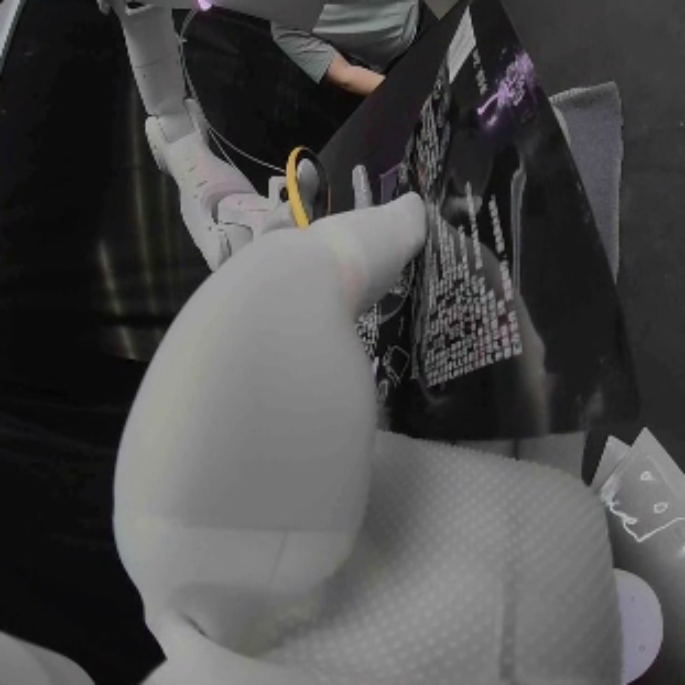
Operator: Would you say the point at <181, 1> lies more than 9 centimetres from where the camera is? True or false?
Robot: True.
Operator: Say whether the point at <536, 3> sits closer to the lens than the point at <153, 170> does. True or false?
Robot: True.
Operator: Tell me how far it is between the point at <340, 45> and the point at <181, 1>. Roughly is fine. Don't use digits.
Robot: Seventy-nine centimetres.
